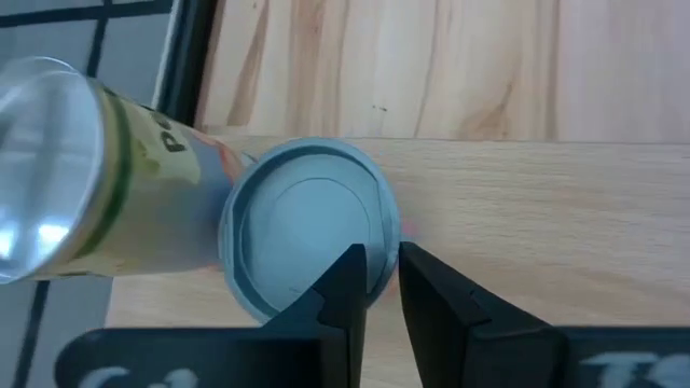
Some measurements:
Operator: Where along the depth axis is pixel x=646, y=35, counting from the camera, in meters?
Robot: 0.171 m
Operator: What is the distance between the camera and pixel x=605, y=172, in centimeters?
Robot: 13.0 cm
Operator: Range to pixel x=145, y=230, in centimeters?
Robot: 10.4 cm
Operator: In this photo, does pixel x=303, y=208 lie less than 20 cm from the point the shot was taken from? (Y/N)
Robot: Y
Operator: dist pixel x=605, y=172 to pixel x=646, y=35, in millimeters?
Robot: 97 mm
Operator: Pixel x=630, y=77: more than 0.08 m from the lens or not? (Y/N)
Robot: Y
